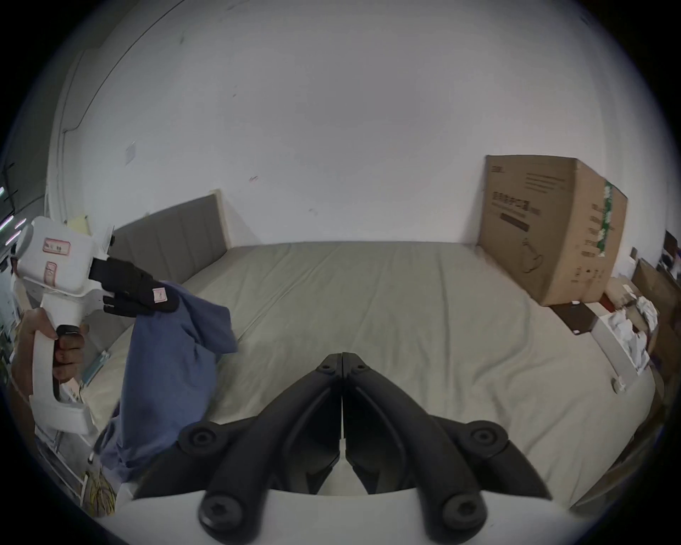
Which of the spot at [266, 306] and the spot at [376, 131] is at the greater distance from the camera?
spot at [376, 131]
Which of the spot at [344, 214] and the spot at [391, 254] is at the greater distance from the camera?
spot at [344, 214]
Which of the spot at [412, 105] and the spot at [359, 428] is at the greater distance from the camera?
spot at [412, 105]
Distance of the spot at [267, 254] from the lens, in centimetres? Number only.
97.2
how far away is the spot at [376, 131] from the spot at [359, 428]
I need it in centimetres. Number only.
104.9
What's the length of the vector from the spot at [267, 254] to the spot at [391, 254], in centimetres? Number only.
60.2
